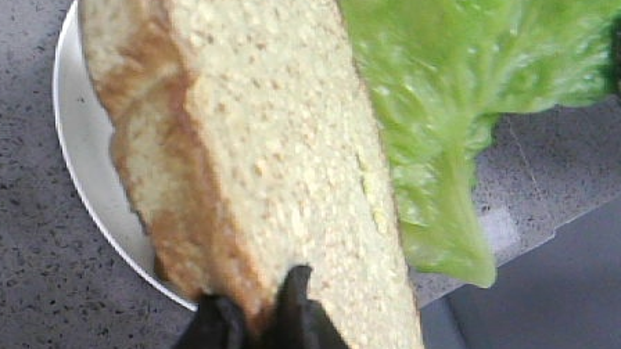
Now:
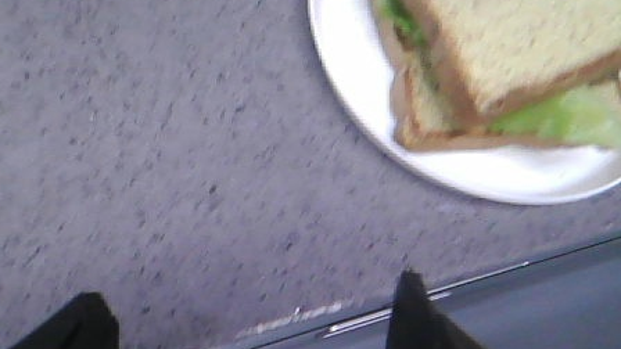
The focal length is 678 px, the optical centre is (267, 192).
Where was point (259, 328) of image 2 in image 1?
out of view
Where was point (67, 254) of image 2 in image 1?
out of view
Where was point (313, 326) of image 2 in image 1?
out of view
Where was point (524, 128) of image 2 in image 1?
hidden
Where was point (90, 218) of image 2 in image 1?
out of view
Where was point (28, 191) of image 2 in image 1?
out of view
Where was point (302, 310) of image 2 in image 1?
out of view
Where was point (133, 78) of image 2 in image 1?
out of view
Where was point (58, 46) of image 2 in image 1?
out of view
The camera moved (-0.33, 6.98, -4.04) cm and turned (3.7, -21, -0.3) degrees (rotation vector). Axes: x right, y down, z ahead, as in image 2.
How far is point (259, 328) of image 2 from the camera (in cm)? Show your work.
In image 1: out of view, so can't triangulate
Depth ≈ 27.0 cm
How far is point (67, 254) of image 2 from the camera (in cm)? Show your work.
In image 1: out of view, so can't triangulate
Depth ≈ 26.5 cm
